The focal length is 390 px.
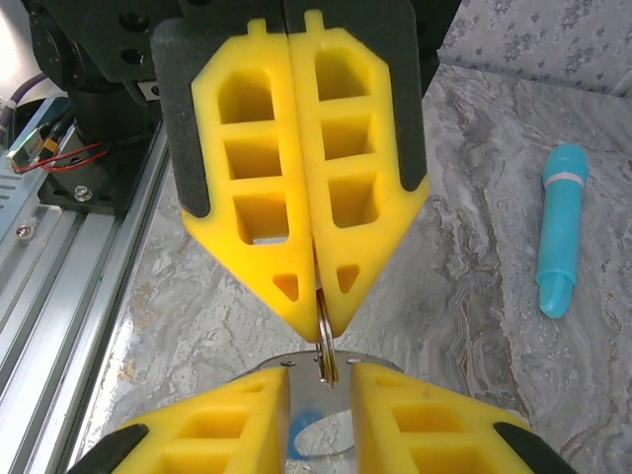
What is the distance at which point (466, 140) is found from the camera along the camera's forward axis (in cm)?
48.5

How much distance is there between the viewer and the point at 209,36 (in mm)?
74

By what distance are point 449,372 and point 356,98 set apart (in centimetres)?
27.1

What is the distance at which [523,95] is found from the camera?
0.591m

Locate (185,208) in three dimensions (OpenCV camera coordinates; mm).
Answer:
(-26, -6, 75)

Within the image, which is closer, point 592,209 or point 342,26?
point 342,26

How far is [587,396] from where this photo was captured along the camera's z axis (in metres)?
0.303

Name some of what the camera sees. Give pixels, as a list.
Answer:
- keyring (324, 341)

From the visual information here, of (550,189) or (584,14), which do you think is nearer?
(550,189)

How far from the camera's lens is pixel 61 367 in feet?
0.810

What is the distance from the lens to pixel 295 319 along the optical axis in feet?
0.261

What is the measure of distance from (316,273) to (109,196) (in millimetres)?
302

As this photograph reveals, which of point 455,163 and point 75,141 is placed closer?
point 75,141

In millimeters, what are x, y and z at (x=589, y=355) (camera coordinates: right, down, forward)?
(233, 101, 328)

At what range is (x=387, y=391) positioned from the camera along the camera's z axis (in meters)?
0.075

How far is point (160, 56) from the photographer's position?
73mm

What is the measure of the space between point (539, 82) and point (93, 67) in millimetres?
647

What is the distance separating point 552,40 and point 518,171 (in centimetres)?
31.5
